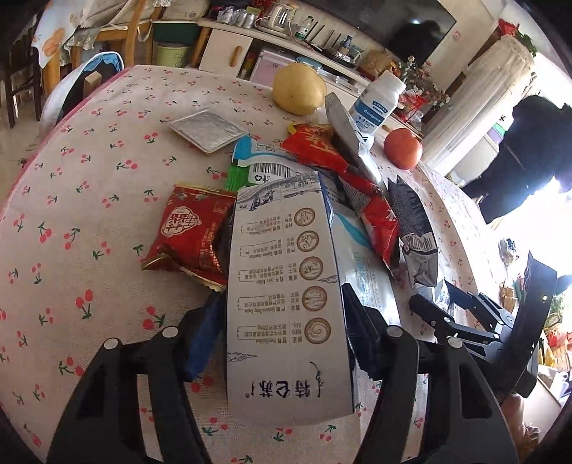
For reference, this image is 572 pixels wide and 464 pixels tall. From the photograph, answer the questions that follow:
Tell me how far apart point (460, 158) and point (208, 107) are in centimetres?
207.5

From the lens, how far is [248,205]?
0.431 ft

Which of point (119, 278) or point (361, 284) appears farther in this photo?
point (361, 284)

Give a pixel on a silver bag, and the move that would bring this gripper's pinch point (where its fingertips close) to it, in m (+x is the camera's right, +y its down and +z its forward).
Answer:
(347, 132), offset (0.055, -0.121, 0.037)

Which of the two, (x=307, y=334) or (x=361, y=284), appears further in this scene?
(x=361, y=284)

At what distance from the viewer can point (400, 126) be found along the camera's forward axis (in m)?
1.360

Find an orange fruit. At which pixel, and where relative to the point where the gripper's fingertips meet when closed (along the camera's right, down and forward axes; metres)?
[402,148], offset (0.216, -0.187, 0.200)

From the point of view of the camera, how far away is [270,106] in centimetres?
27.9

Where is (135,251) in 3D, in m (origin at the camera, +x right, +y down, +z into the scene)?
(-0.092, 0.011, 0.114)

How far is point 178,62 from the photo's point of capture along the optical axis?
94.1 cm

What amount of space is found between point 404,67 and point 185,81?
1.758 m

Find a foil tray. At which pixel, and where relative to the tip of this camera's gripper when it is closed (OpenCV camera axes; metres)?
[207,130], offset (-0.070, -0.132, 0.053)

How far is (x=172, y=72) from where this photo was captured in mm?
248

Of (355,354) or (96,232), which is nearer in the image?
(355,354)

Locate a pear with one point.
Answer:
(299, 89)

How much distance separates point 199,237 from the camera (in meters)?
0.115

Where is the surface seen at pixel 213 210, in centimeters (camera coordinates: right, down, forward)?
(-4.2, -1.4, 13.0)

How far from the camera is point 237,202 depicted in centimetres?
13.6

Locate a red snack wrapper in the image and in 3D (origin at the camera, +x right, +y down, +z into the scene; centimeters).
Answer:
(190, 232), at (-5.2, 0.0, 11.6)

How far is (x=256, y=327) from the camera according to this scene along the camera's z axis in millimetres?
90

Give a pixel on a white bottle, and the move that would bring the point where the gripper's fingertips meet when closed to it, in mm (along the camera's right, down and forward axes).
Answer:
(375, 104), offset (137, -224, 129)

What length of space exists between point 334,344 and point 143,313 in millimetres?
101

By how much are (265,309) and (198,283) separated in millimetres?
52
